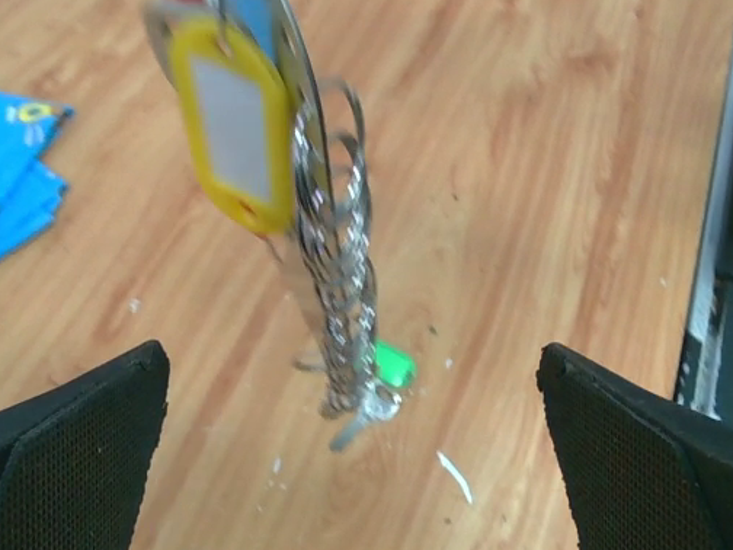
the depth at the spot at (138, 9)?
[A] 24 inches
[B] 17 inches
[A] 24 inches
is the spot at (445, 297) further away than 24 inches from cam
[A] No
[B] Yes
[A] No
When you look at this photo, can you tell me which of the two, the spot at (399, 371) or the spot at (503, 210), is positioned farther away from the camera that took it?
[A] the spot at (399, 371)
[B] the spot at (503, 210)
[B] the spot at (503, 210)
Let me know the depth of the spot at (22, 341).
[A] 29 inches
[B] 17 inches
[B] 17 inches
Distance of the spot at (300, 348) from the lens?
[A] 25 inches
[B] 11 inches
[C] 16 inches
[C] 16 inches
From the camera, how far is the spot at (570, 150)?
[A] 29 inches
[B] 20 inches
[B] 20 inches
